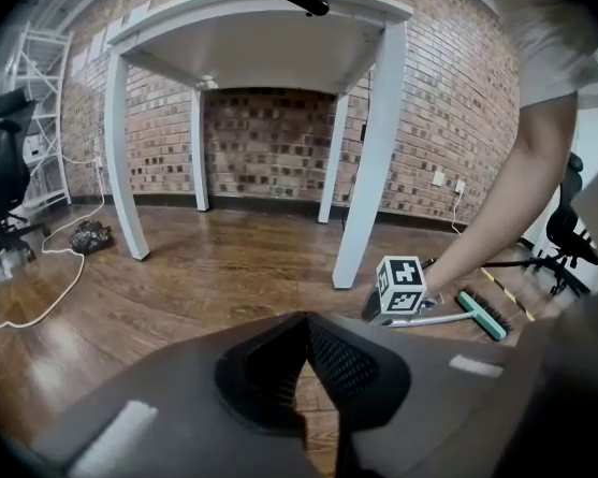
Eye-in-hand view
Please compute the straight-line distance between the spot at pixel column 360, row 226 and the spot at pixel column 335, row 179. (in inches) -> 19.9
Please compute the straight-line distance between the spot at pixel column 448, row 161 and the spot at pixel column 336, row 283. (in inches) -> 45.5
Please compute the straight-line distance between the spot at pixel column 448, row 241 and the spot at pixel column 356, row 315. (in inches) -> 40.7
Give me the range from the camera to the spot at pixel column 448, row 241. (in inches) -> 35.0
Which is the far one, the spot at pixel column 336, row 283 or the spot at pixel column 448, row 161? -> spot at pixel column 448, row 161
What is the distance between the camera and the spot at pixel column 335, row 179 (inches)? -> 31.1
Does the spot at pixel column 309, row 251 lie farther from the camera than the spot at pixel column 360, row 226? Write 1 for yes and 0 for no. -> 1
